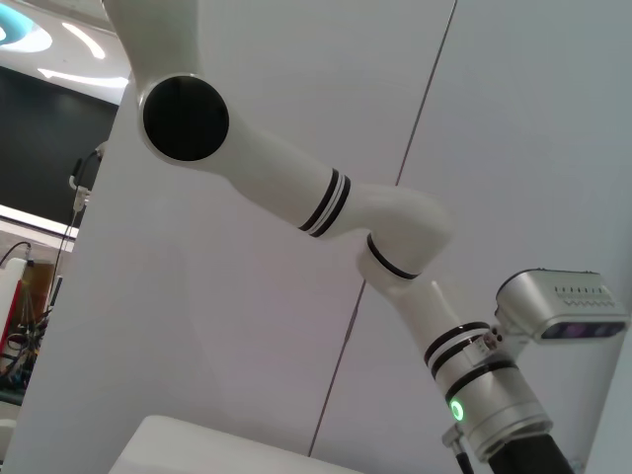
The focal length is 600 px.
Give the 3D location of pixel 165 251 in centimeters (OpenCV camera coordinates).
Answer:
(-18.8, 1.5, 71.8)

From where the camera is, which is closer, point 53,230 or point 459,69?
point 459,69

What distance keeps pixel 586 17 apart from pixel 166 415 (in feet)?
2.34

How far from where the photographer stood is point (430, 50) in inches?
28.97

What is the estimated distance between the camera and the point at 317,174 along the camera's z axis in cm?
43.3

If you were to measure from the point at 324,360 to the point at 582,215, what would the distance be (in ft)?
1.24

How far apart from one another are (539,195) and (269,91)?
363mm

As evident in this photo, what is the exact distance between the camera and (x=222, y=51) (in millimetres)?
711

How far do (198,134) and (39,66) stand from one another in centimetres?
399.4

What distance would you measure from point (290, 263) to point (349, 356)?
0.14 meters

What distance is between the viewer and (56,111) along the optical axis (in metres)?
3.69

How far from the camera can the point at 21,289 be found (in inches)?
65.38

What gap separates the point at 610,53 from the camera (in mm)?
762

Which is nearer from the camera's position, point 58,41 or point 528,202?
point 528,202

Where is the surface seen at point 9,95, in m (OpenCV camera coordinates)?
(-1.919, -0.882, 3.699)

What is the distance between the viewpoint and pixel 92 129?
365.3 centimetres

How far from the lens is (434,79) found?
2.426ft

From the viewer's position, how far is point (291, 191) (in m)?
0.43

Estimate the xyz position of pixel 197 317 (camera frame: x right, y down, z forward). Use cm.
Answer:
(-15.1, 9.5, 72.5)

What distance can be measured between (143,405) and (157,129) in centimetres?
44.0
